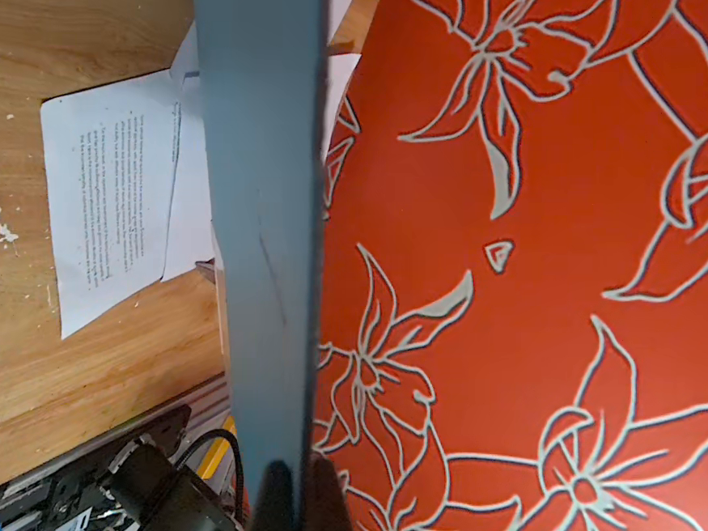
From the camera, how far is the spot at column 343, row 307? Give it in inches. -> 34.0
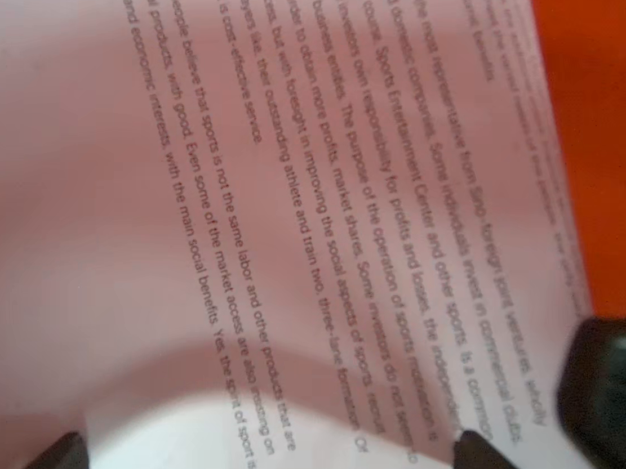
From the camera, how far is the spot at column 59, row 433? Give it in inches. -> 3.2
